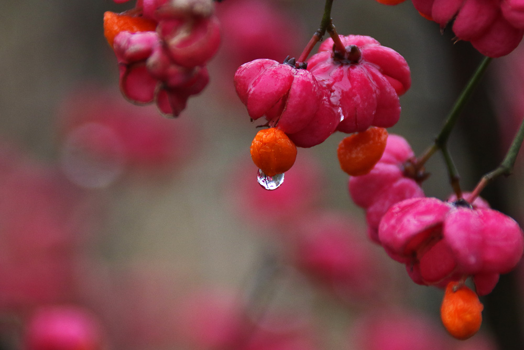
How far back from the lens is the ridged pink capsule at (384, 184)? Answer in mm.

I'd say 96 mm.

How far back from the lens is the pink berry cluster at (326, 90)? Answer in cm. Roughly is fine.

Around 8 cm.

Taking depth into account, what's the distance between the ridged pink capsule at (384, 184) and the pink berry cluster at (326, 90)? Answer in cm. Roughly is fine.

They're about 2 cm apart.

